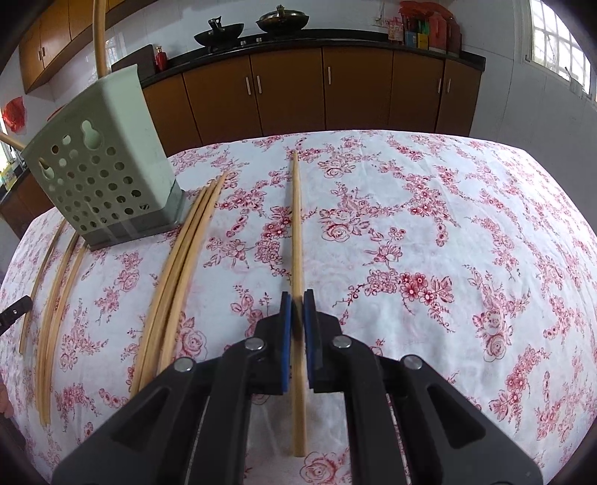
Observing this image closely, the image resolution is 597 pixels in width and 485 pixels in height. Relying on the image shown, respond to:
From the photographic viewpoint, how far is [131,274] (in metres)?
0.15

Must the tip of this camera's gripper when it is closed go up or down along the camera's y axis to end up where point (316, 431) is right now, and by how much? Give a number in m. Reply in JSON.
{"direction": "down", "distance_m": 0.054}

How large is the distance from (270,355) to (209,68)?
4.305ft

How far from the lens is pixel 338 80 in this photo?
100.0 cm

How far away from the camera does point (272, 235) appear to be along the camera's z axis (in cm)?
16.6

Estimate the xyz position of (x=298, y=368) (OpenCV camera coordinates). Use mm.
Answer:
(0, 63, 104)

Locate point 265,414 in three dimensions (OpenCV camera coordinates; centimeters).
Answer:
(-1.6, 8.5, 9.0)

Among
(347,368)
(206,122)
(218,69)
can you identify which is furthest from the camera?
(206,122)

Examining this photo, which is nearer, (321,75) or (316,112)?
(321,75)

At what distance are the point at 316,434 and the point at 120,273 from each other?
7.34 inches

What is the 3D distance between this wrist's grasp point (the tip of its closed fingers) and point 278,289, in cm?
1.7

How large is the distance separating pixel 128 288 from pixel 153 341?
0.196ft

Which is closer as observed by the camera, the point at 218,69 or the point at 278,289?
the point at 278,289

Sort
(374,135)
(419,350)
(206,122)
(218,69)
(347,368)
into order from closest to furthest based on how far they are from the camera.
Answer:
1. (347,368)
2. (419,350)
3. (374,135)
4. (218,69)
5. (206,122)

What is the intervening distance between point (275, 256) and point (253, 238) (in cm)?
2.4

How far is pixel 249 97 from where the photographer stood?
103.9cm

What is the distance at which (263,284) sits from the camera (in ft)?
0.46

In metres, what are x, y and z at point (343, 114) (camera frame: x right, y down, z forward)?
(0.269, -0.752, 1.171)

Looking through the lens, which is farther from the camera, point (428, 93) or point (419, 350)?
point (428, 93)

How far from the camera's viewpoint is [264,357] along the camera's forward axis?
0.07 metres

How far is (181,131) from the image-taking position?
1.11 m

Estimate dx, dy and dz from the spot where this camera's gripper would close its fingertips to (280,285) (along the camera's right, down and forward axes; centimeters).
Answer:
(-1.2, -1.1, 1.0)

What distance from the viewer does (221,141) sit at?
121.8 centimetres

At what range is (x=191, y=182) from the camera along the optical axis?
0.739 ft

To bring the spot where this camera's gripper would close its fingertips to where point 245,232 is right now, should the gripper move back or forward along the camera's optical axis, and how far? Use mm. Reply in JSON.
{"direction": "forward", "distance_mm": 41}

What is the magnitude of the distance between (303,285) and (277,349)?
0.201ft

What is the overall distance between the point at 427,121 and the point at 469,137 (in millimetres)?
464
